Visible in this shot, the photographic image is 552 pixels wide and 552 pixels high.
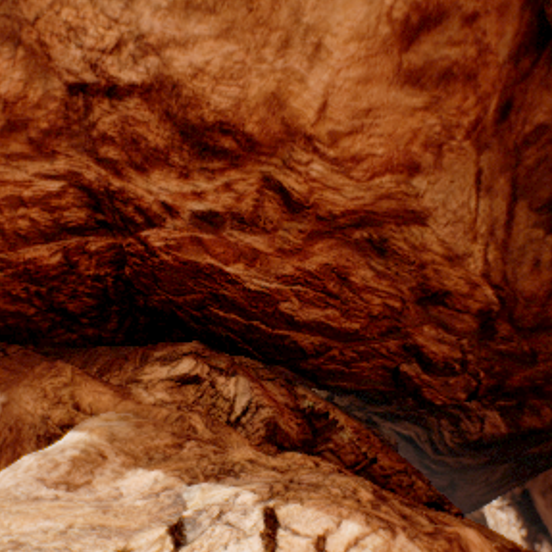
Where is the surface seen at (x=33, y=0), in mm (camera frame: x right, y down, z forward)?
(-4682, -5278, 11672)

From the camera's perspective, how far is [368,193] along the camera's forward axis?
43.0 feet

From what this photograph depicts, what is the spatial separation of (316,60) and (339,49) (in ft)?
1.56

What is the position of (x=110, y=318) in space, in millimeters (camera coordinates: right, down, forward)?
(-5201, 1332, 18932)

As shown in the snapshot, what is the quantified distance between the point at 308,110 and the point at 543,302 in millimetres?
6714

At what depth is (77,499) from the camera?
8.46 metres

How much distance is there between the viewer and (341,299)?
15.3 meters

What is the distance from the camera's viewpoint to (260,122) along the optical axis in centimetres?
1234

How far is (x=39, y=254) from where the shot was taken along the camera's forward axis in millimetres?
16711

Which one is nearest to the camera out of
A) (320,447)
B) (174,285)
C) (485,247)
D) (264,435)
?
(485,247)

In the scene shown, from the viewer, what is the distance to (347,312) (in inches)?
613

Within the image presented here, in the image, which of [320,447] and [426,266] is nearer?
[426,266]

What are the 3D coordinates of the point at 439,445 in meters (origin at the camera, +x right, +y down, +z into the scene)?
(5.20, 5.46, 20.03)

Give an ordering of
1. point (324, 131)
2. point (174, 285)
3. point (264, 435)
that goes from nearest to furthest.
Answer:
point (324, 131) < point (264, 435) < point (174, 285)

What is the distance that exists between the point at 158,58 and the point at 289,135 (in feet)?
9.71

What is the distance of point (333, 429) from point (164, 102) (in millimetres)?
9265

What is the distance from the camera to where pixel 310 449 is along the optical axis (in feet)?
50.9

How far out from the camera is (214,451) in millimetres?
11228

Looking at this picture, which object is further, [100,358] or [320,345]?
[100,358]

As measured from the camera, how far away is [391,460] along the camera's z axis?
16106 mm

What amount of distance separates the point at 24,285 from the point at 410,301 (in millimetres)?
10923

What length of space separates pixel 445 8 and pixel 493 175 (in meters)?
3.49

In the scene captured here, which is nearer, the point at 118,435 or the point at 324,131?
the point at 118,435
